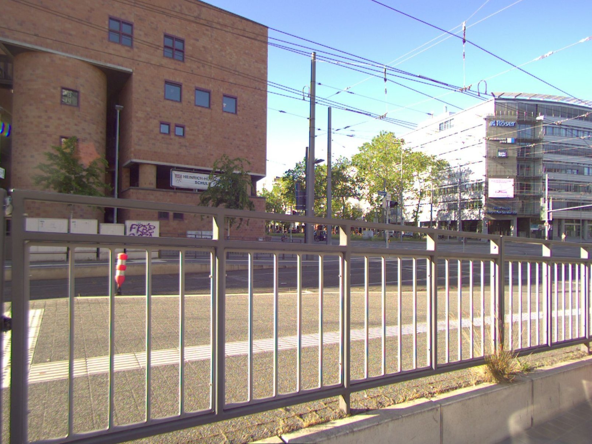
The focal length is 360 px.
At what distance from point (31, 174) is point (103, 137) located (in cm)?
932

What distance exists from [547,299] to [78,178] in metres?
22.8

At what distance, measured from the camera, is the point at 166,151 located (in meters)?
28.9

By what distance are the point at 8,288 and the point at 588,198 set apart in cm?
8961

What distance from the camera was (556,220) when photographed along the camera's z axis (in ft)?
230

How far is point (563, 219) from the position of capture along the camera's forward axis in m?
71.0

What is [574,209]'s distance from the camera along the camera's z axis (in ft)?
231

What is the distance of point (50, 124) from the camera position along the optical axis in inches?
959

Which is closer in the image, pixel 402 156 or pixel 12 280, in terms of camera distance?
pixel 12 280

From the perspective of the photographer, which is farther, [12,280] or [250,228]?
[250,228]

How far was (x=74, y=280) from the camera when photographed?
901 centimetres

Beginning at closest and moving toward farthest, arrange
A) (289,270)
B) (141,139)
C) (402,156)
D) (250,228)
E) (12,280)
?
(12,280)
(289,270)
(141,139)
(250,228)
(402,156)

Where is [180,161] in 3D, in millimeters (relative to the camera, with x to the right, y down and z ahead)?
(-9538, -4765, 29657)

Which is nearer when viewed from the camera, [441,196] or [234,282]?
[234,282]

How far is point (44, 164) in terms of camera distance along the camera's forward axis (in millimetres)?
19575

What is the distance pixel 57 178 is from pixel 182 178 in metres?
10.5

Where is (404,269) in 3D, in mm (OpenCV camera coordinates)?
(3663, 1568, 12523)

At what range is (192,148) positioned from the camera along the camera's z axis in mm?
30318

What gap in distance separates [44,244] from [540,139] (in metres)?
79.1

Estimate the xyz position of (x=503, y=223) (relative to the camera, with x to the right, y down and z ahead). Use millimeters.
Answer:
(40906, 364, 74056)

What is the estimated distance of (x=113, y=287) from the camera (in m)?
7.52

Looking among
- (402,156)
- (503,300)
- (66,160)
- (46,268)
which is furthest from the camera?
(402,156)

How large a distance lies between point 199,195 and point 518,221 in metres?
67.4
